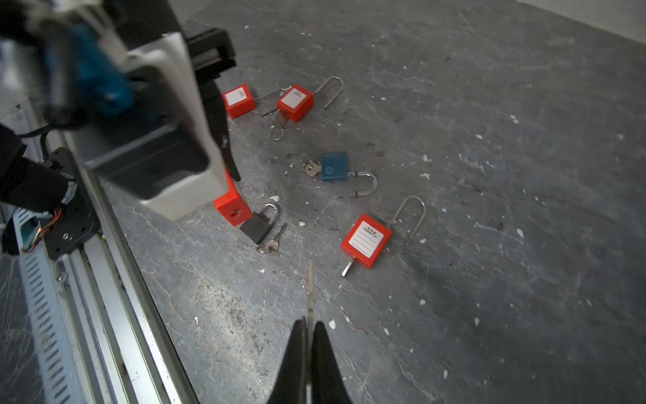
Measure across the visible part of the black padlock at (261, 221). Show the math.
Actual size ≈ 5.2 cm
Edge pixels: (248, 236), (276, 205)
Size in the image = √((276 − 248)² + (236 − 205)²) = 42 px
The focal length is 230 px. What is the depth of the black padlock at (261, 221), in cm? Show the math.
Distance = focal length × actual size ÷ size in the image = 230 × 5.2 ÷ 42 = 28.5 cm
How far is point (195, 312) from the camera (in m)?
0.269
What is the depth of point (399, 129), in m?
0.321
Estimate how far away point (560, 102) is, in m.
0.299
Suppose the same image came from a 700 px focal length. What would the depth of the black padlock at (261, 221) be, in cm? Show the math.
Distance = focal length × actual size ÷ size in the image = 700 × 5.2 ÷ 42 = 86.7 cm
